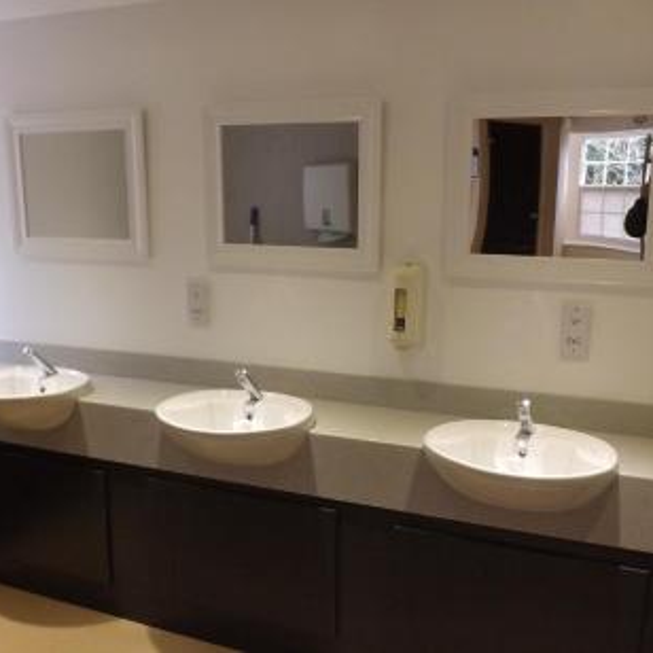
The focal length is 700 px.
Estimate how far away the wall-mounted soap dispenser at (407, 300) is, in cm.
221.1
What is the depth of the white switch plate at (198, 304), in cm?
257.4
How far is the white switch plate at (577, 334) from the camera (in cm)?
207.6
